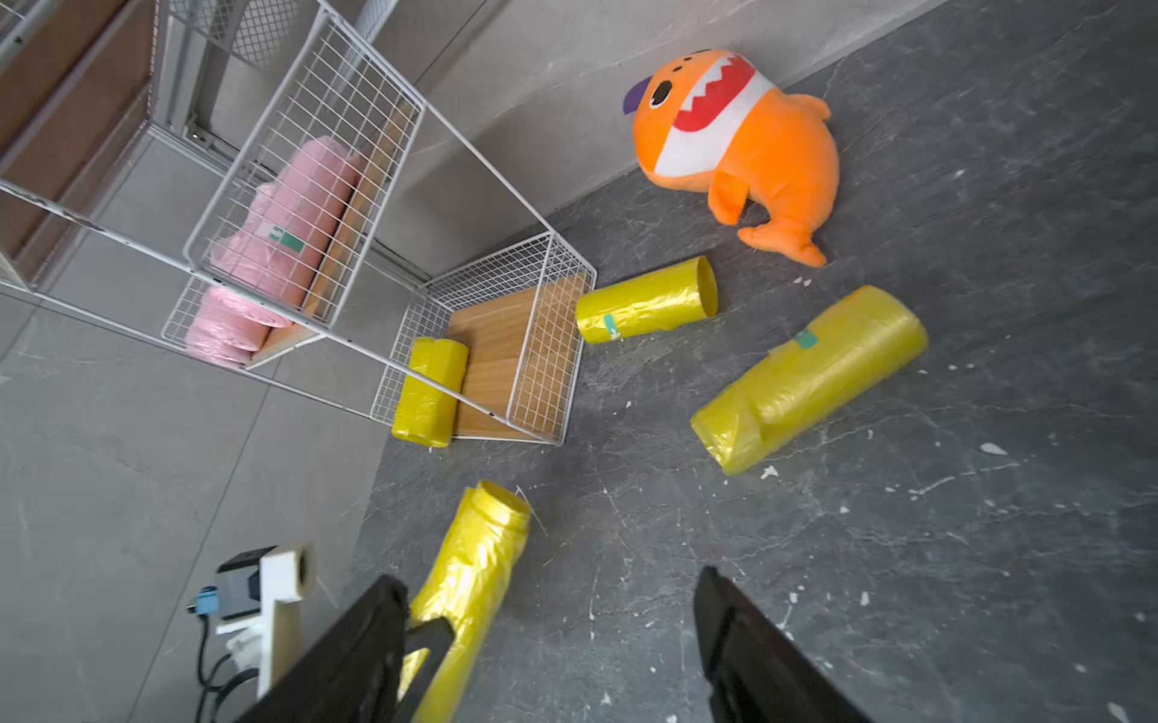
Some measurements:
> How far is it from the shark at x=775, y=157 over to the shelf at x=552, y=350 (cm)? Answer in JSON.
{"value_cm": 27.0}
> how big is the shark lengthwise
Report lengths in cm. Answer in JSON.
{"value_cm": 19.1}
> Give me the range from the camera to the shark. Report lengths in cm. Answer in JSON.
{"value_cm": 31.4}
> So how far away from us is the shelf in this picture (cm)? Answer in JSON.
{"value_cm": 46.8}
